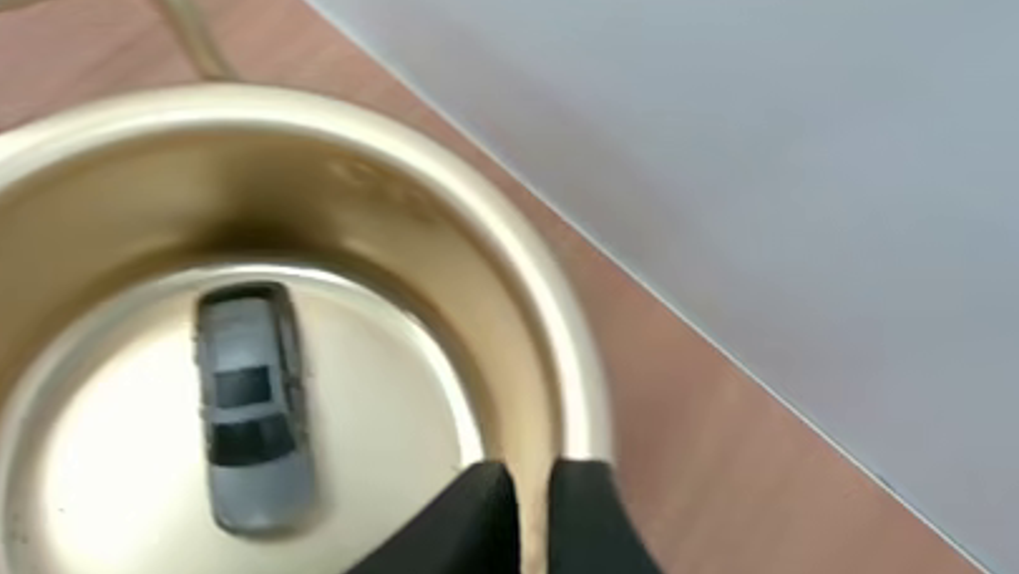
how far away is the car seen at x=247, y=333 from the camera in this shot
26.0 centimeters
